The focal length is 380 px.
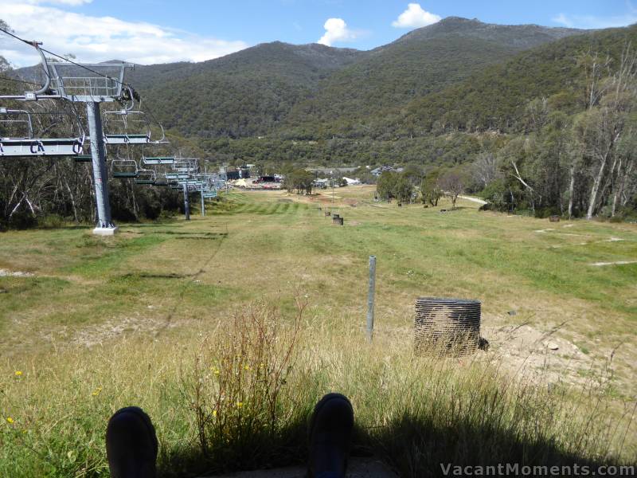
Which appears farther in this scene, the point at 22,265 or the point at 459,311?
the point at 22,265

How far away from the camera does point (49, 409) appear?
243 cm

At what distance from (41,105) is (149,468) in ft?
80.9

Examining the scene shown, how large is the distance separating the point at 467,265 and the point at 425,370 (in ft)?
45.5

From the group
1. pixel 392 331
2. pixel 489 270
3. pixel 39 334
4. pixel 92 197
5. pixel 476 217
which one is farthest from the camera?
pixel 476 217

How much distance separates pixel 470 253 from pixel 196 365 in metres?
17.6

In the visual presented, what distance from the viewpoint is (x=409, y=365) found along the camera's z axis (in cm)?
317

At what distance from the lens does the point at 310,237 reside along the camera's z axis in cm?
2153

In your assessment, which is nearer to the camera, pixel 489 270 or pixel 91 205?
pixel 489 270

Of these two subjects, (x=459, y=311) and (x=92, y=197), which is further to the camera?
(x=92, y=197)

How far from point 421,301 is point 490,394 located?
410cm

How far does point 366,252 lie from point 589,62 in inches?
1985

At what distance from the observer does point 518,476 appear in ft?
6.50

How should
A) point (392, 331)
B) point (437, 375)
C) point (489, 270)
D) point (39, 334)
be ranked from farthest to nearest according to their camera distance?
1. point (489, 270)
2. point (392, 331)
3. point (39, 334)
4. point (437, 375)

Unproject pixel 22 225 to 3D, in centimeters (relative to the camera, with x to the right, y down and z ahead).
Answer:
(-1688, -80, 2191)

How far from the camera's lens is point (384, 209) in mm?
58219

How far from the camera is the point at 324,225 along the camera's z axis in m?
28.7

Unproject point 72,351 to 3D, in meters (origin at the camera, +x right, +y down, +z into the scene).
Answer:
(-3.52, 1.61, 5.48)

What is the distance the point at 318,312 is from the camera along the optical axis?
8.88 metres

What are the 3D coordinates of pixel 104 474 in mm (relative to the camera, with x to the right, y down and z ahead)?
(-1139, 1253, 2045)

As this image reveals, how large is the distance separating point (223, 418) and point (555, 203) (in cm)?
5017

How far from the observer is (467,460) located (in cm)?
208

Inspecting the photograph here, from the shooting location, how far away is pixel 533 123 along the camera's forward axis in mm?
49406
